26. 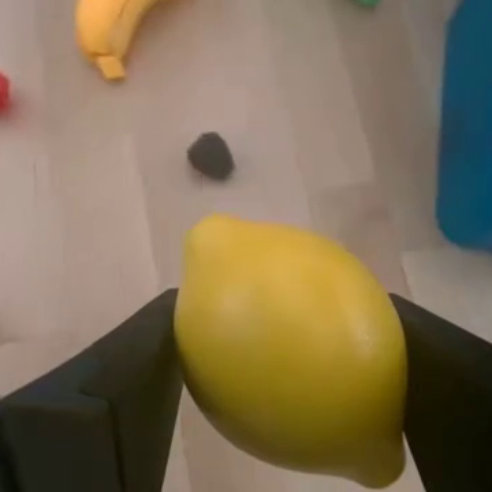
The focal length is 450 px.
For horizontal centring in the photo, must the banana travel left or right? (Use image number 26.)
right
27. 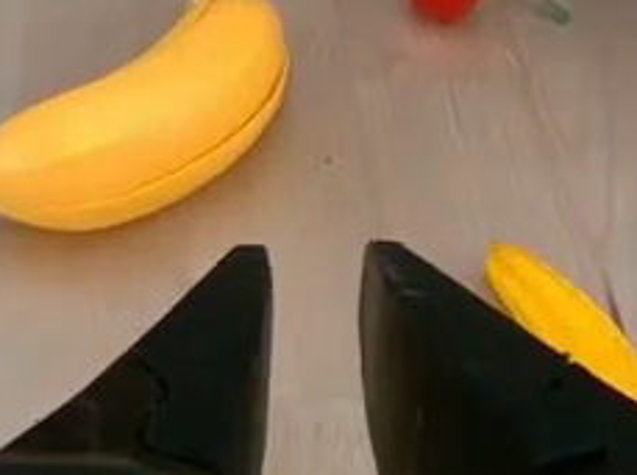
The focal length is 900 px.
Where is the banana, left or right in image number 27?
left
